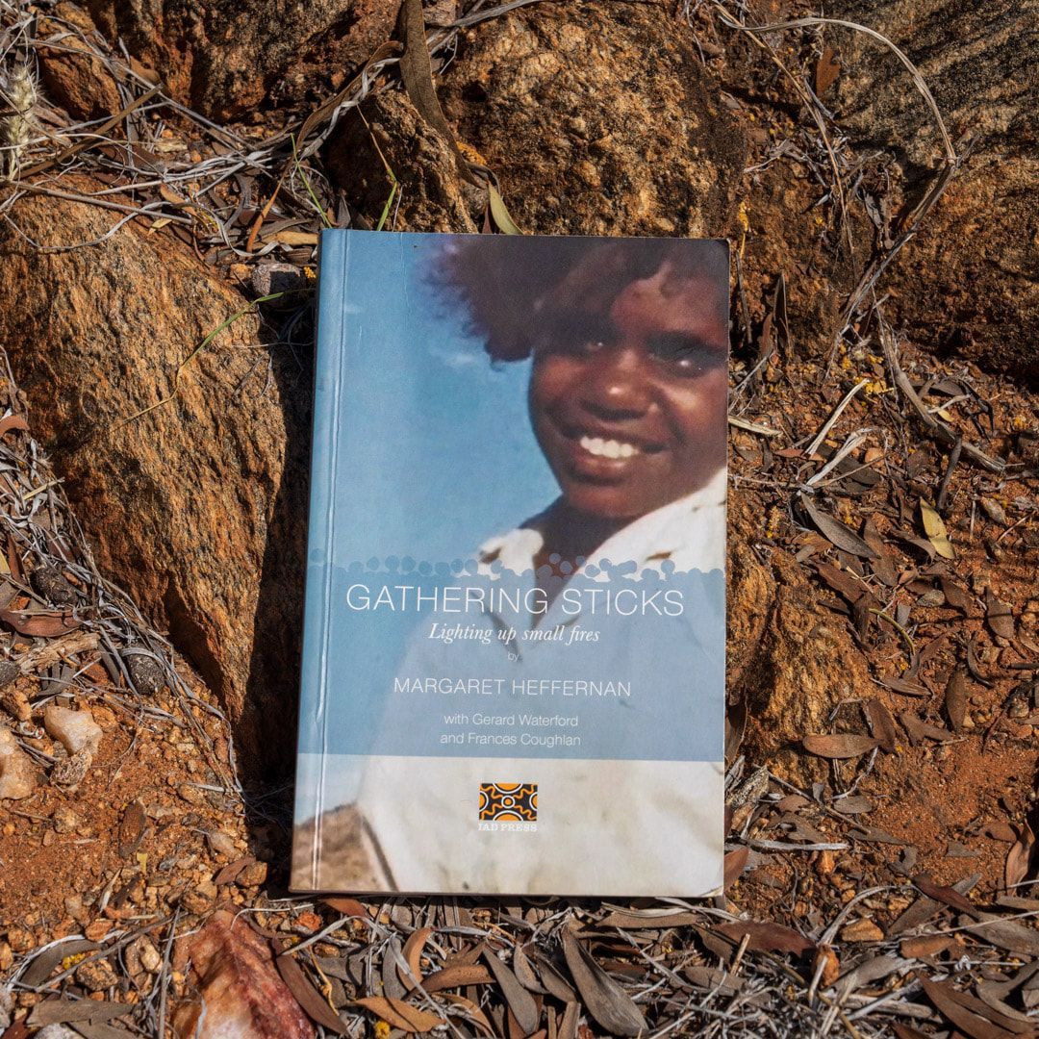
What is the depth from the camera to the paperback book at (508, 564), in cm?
58.5
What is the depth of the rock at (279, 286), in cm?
61.3
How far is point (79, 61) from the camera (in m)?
0.614
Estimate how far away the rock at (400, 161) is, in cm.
60.7
